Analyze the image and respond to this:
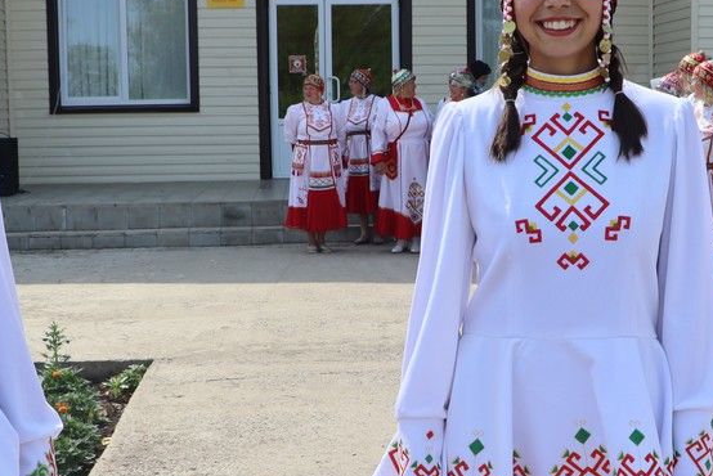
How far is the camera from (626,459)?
2.52m

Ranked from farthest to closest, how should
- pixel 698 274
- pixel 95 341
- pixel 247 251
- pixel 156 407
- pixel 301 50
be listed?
pixel 301 50 > pixel 247 251 > pixel 95 341 > pixel 156 407 > pixel 698 274

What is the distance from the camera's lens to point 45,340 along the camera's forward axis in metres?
8.64

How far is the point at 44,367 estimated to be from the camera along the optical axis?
8.20 m

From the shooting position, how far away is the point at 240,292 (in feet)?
39.5

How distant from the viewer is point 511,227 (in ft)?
8.50

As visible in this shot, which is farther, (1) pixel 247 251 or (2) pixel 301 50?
(2) pixel 301 50

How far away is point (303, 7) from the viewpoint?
18.9 metres

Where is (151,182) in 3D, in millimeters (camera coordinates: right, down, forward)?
(-2509, -678, 18880)

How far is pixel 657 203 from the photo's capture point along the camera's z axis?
2594 mm

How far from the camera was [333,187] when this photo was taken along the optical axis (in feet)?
50.1

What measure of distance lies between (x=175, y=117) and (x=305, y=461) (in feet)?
41.3

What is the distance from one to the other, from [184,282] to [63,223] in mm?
3694

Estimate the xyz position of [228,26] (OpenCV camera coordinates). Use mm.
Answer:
(-1543, -2565, 18727)

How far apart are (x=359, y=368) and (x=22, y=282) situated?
17.1ft

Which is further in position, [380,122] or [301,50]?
[301,50]

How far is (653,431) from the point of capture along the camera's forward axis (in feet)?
8.32

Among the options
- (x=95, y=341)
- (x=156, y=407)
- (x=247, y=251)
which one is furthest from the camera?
(x=247, y=251)

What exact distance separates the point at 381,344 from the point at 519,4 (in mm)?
6841

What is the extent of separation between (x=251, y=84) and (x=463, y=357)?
53.6 feet

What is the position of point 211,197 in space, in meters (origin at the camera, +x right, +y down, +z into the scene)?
(-1.56, -0.43, 16.58)

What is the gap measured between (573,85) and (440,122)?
0.24 m

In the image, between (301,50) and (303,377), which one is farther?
(301,50)
